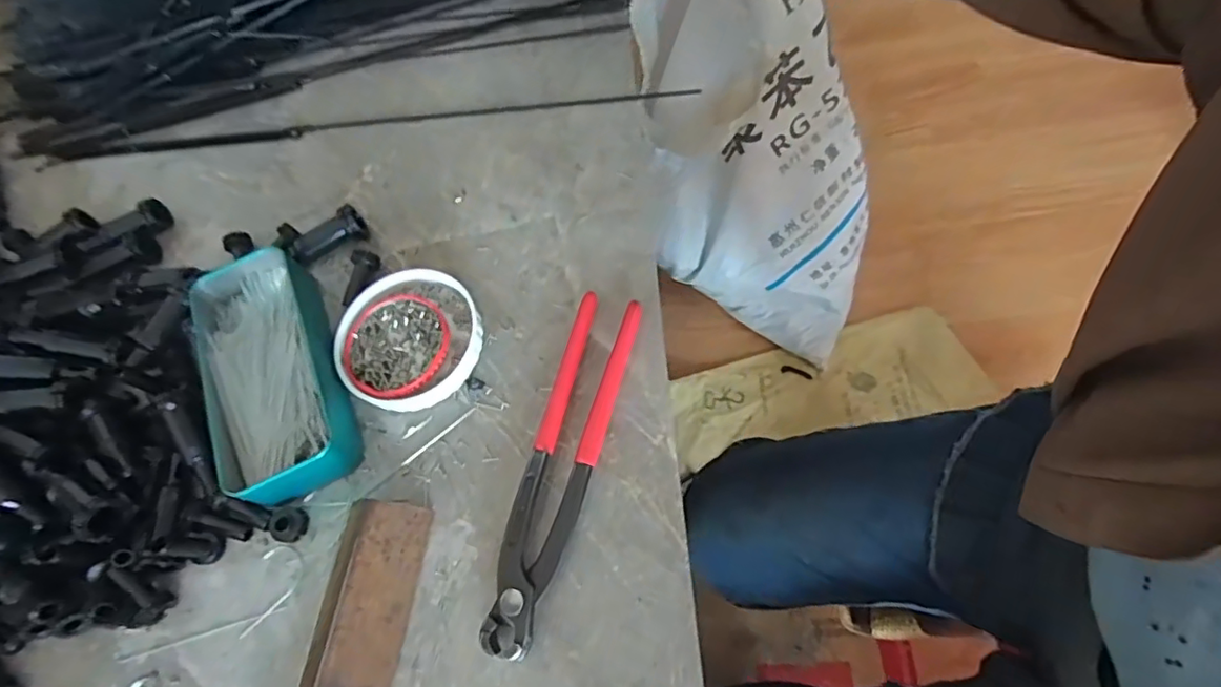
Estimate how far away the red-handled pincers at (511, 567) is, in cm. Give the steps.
Edges: (632, 300), (511, 660)
Real span ≈ 21.0 cm
Span in the image = √((632 - 511)² + (660 - 300)²) = 380 px
Focal length ≈ 630 px
Depth = focal length · real span / span in the image = 630 · 21.0 / 380 = 34.8 cm
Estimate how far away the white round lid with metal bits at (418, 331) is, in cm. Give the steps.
Edges: (333, 340), (483, 340)
Real span ≈ 9.2 cm
Span in the image = 483 - 333 = 150 px
Depth = focal length · real span / span in the image = 630 · 9.2 / 150 = 38.6 cm
